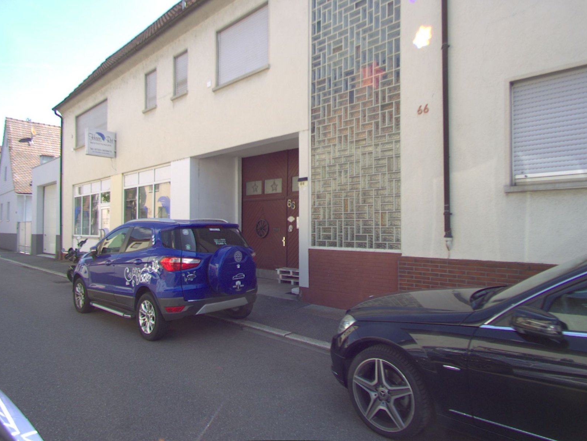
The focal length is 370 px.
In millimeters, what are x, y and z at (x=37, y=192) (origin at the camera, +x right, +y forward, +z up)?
(-14075, 19985, 1526)

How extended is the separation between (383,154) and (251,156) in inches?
212

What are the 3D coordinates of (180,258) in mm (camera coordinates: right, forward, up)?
(-1491, 4800, -489)

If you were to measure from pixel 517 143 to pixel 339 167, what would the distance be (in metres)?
2.81

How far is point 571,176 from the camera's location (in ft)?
14.7

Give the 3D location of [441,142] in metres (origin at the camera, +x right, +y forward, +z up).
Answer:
(2.17, 5.38, 1.11)

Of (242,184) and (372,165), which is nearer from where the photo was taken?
(372,165)

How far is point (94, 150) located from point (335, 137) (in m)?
9.61

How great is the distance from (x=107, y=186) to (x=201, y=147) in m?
6.39

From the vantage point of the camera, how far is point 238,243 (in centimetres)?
595

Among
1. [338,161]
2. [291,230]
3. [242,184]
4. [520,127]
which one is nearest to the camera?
[520,127]

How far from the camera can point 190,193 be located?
993cm

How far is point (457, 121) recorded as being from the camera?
17.2 ft

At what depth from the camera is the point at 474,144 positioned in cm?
511

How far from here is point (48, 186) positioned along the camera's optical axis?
19665 millimetres

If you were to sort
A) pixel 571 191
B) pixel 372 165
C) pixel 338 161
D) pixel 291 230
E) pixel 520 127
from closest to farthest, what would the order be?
pixel 571 191 < pixel 520 127 < pixel 372 165 < pixel 338 161 < pixel 291 230

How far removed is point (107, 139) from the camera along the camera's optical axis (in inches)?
509

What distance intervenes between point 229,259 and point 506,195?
3.74 meters

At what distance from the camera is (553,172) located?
461 cm

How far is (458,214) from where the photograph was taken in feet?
17.2

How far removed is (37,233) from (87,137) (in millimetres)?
8327

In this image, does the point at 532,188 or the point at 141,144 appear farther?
the point at 141,144
